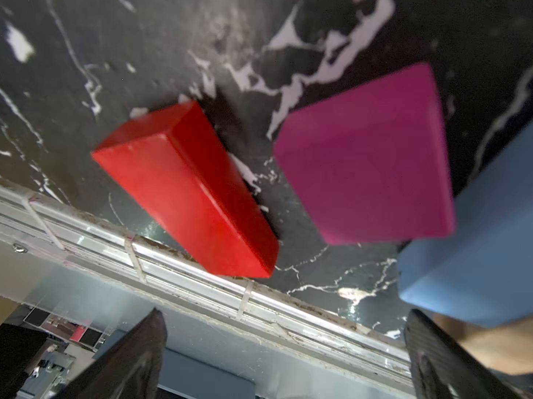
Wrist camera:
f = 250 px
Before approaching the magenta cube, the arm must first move 1.3 cm right and 7.3 cm up.
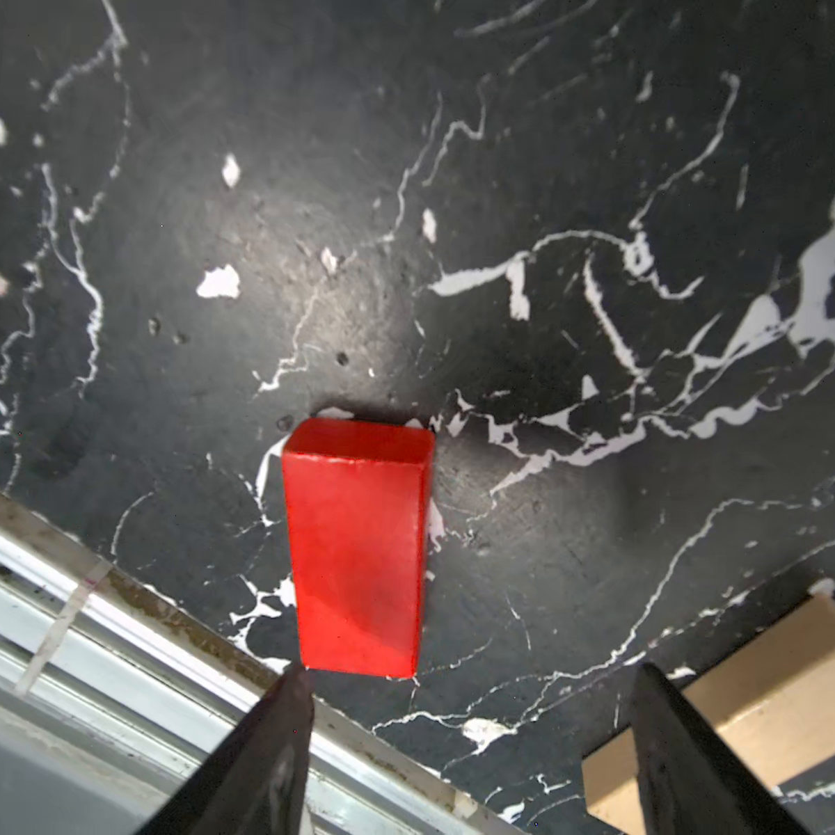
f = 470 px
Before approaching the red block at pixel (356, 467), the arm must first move 2.4 cm left and 3.9 cm up.
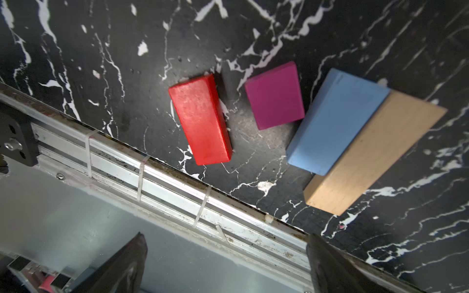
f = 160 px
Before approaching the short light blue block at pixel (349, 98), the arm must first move 6.7 cm right and 7.0 cm up.
